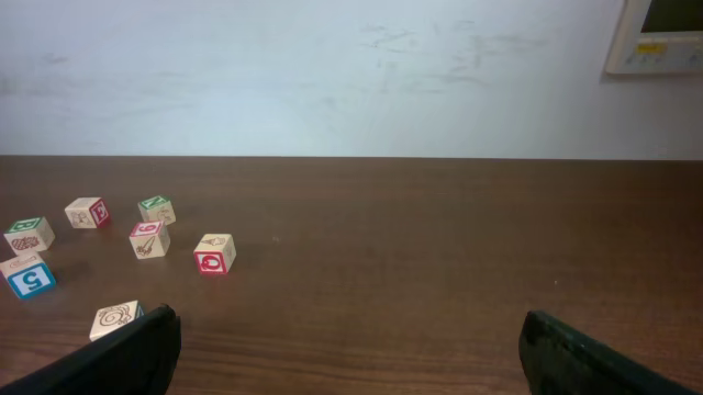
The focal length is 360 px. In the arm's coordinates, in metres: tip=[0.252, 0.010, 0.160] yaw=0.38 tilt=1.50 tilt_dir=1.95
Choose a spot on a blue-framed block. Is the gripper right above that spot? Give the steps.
Blue-framed block: at (30, 281)
Where the gripper would land: below the picture
Offset right in the picture ≈ -0.318 m
Offset up in the picture ≈ 0.194 m
Picture right, in the arm's axes = (cos(yaw), sin(yaw)) = (cos(0.38), sin(0.38)) = (0.929, 0.371)
Picture up, in the arm's axes = (-sin(yaw), cos(yaw)) = (-0.371, 0.929)
Move = offset right · picture right + offset up · picture up = -0.318 · (0.929, 0.371) + 0.194 · (-0.371, 0.929) = (-0.367, 0.062) m
Goal = tip + move = (0.252, 0.010) + (-0.367, 0.062) = (-0.115, 0.072) m
Length of the move = √((-0.367)² + 0.062²) = 0.372 m
Lined up (within 0.02 m)? 0.372 ≥ 0.02, so no
